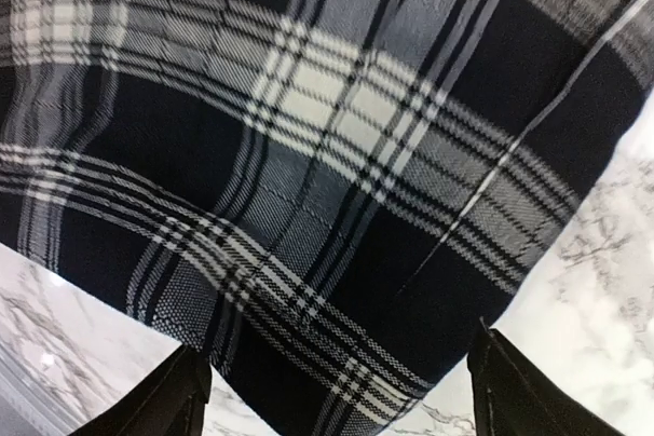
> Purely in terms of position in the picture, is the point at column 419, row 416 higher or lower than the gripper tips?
lower
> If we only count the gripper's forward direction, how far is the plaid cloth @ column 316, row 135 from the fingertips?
61 mm
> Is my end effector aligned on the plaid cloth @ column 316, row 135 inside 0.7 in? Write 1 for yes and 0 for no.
0
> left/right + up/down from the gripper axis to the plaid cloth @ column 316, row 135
left 5 mm / up 44 mm
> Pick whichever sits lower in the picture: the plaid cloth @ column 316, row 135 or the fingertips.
the fingertips
